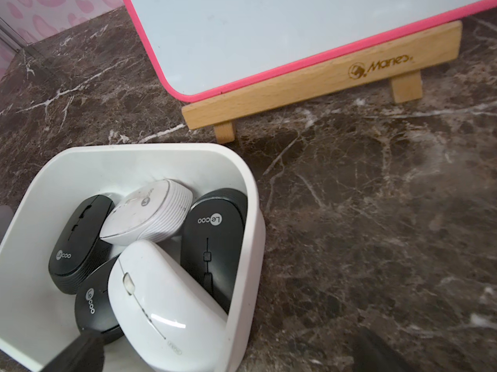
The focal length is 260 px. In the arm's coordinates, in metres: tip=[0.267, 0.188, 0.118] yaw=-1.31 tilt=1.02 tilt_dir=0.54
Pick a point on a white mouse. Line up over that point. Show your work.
White mouse: at (169, 316)
Going straight down, the gripper lands at: (288, 349)
Error right in the picture ≈ -0.064 m
Error up in the picture ≈ 0.017 m
Picture right, in the arm's axes = (cos(yaw), sin(yaw)) = (cos(-1.31), sin(-1.31)) = (0.258, -0.966)
Picture up, in the arm's axes = (-sin(yaw), cos(yaw)) = (0.966, 0.258)
Move = error right × picture right + error up × picture up = -0.064 × (0.258, -0.966) + 0.017 × (0.966, 0.258) = (0.000, 0.066) m
Target = tip + move = (0.267, 0.188) + (0.000, 0.066) = (0.267, 0.254) m
Length of the move = √(0.000² + 0.066²) = 0.066 m
Lined up before the move (within 0.02 m)? 0.066 ≥ 0.02, so no
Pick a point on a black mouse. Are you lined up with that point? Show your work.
Black mouse: at (80, 250)
Going straight down, the gripper lands at: (288, 349)
Error right in the picture ≈ -0.184 m
Error up in the picture ≈ 0.077 m
Picture right, in the arm's axes = (cos(yaw), sin(yaw)) = (cos(-1.31), sin(-1.31)) = (0.258, -0.966)
Picture up, in the arm's axes = (-sin(yaw), cos(yaw)) = (0.966, 0.258)
Move = error right × picture right + error up × picture up = -0.184 × (0.258, -0.966) + 0.077 × (0.966, 0.258) = (0.027, 0.198) m
Target = tip + move = (0.267, 0.188) + (0.027, 0.198) = (0.294, 0.386) m
Length of the move = √(0.027² + 0.198²) = 0.200 m
Lined up (within 0.02 m)? 0.200 ≥ 0.02, so no
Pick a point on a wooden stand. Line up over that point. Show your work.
Wooden stand: at (394, 59)
Going straight down, the gripper lands at: (288, 349)
Error right in the picture ≈ 0.099 m
Error up in the picture ≈ 0.153 m
Picture right, in the arm's axes = (cos(yaw), sin(yaw)) = (cos(-1.31), sin(-1.31)) = (0.258, -0.966)
Picture up, in the arm's axes = (-sin(yaw), cos(yaw)) = (0.966, 0.258)
Move = error right × picture right + error up × picture up = 0.099 × (0.258, -0.966) + 0.153 × (0.966, 0.258) = (0.173, -0.056) m
Target = tip + move = (0.267, 0.188) + (0.173, -0.056) = (0.440, 0.132) m
Length of the move = √(0.173² + (-0.056)²) = 0.182 m
Lined up before the move (within 0.02 m)? 0.182 ≥ 0.02, so no
